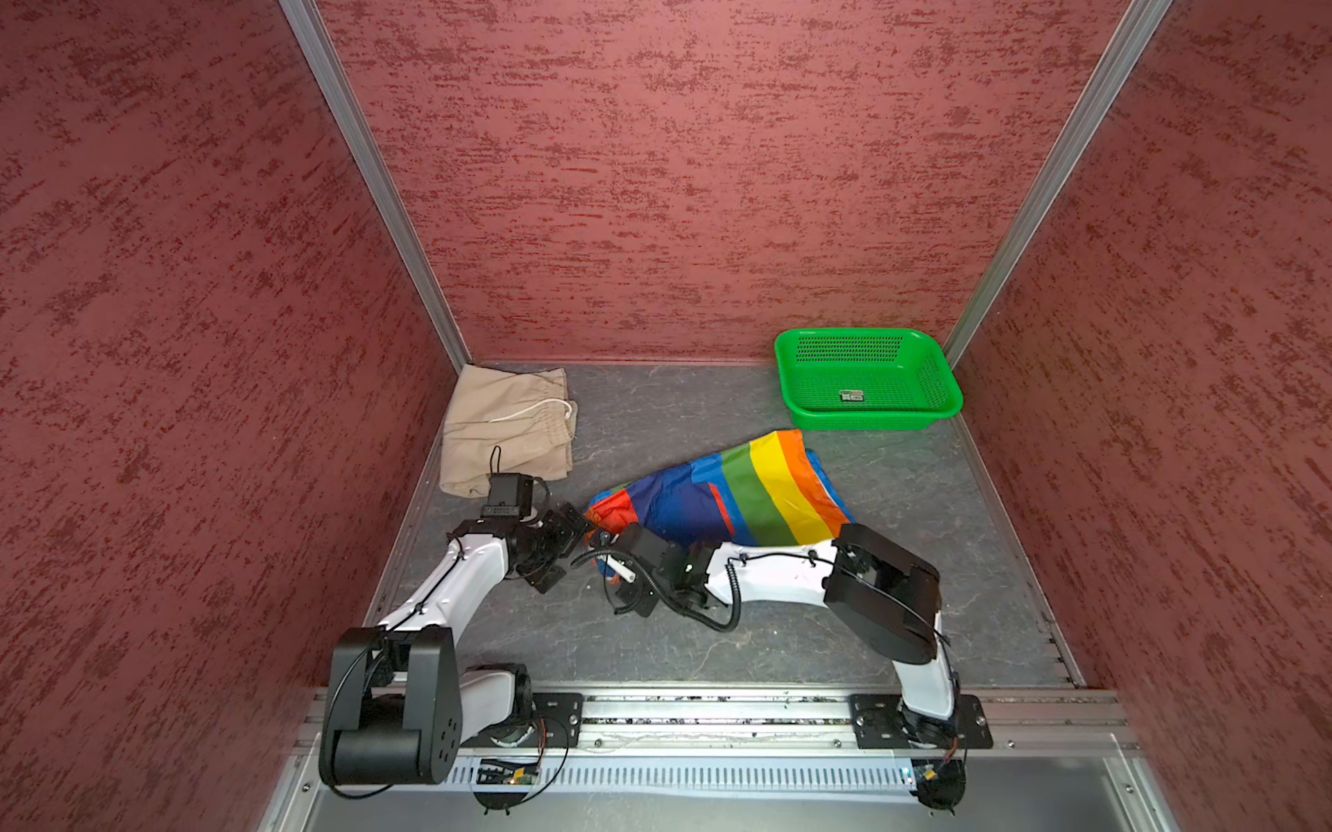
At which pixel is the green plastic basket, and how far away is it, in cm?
(894, 380), 121.2 cm
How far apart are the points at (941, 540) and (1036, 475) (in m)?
0.22
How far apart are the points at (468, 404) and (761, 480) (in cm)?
65.7
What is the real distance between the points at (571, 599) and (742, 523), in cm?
33.7
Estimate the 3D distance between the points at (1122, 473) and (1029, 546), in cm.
26.8
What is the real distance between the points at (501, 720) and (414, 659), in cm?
26.4
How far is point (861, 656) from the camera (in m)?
0.82
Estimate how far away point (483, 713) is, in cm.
57.2
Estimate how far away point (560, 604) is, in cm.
86.9
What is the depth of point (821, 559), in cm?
52.6
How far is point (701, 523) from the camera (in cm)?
94.3
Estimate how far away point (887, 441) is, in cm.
110.1
